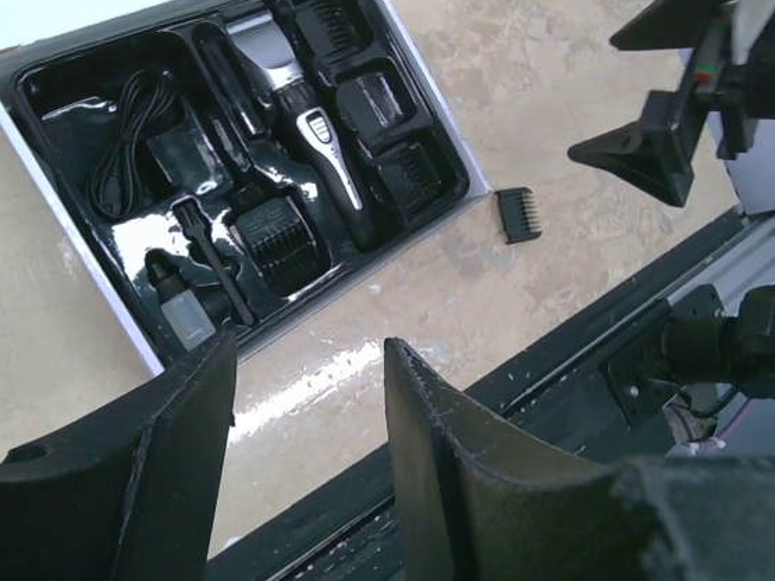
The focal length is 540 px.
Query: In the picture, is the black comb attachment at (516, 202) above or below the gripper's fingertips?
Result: above
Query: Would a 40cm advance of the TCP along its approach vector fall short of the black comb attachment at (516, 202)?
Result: no
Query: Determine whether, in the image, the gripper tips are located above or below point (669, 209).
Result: below
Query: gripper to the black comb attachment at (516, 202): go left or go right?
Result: right
